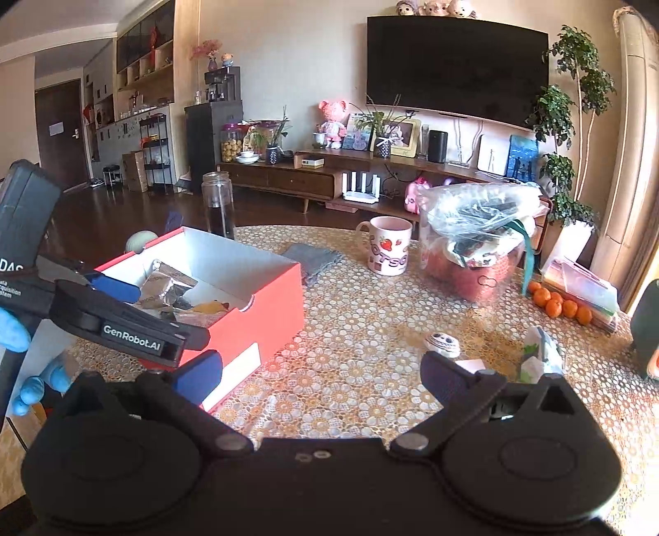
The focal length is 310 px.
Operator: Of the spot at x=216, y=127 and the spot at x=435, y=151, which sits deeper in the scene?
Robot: spot at x=216, y=127
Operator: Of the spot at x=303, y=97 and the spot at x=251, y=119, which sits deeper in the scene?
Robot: spot at x=251, y=119
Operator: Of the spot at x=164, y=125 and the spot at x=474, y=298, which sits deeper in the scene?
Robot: spot at x=164, y=125
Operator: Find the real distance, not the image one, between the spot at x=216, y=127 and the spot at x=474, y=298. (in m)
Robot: 2.53
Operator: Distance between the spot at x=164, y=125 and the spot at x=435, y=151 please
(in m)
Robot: 2.57
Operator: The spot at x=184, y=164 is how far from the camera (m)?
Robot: 2.80
